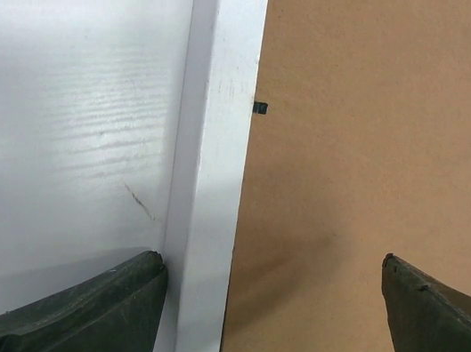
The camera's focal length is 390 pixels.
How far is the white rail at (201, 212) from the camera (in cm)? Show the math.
True size: about 2.6 cm
Endpoints: (168, 208), (237, 217)
Apparent size = sqrt((237 - 168)^2 + (217 - 208)^2) = 70 px
Distance from the camera = focal length * true size / apparent size = 390 * 2.6 / 70 = 14.5 cm
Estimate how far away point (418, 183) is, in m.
0.207
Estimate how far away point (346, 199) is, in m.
0.181
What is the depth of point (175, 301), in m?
0.140
